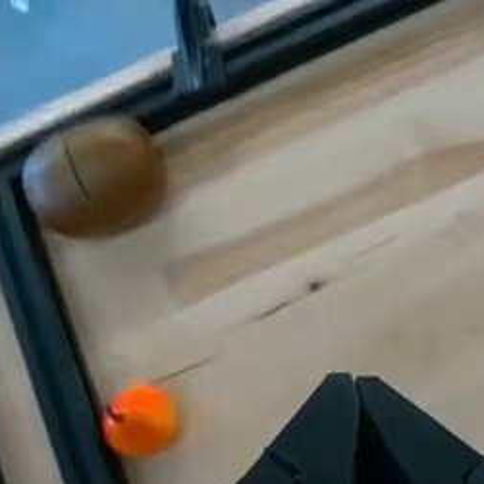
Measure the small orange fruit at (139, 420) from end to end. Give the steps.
Actual size ≈ 3.1 cm
Opposite edges: (139, 384), (139, 456)
Apparent size = 456 - 384 = 72 px
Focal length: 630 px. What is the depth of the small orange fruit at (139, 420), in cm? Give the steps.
Distance from the camera = focal length × actual size / apparent size = 630 × 3.1 / 72 = 27.1 cm
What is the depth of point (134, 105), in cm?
31.2
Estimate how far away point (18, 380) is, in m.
0.302
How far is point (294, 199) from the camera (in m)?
0.308
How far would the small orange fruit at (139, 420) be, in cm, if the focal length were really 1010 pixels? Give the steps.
Distance from the camera = focal length × actual size / apparent size = 1010 × 3.1 / 72 = 43.5 cm
